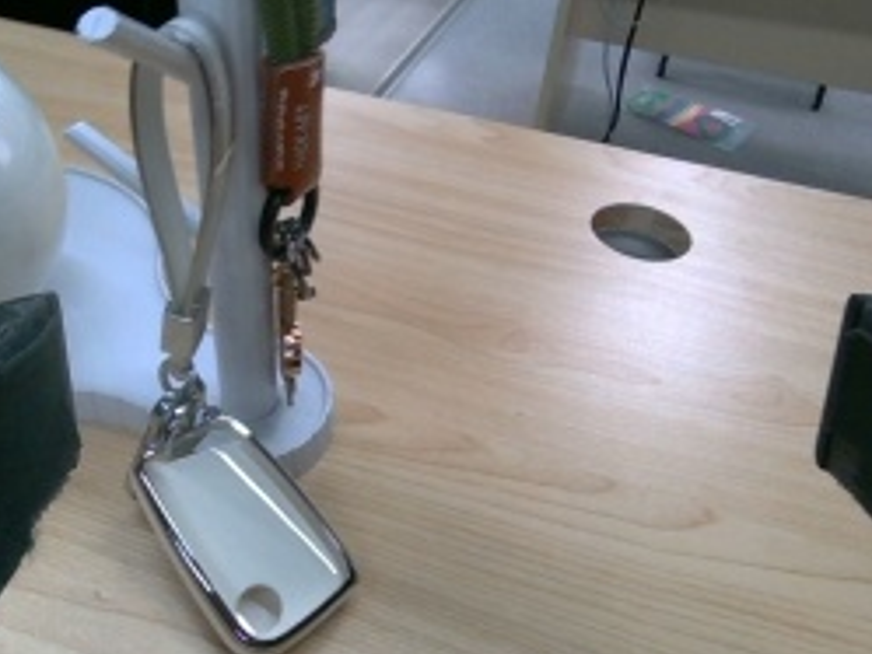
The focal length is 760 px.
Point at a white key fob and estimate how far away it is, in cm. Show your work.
Pixel: (257, 554)
Edge pixels: (155, 422), (311, 629)
Apparent span = sqrt((311 - 155)**2 + (629 - 422)**2) = 259 px
Actual span ~ 7.4 cm
Distance from the camera = focal length * actual span / apparent span = 760 * 7.4 / 259 = 21.7 cm
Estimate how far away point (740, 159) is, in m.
1.784
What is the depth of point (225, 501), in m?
0.222
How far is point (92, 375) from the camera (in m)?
0.268
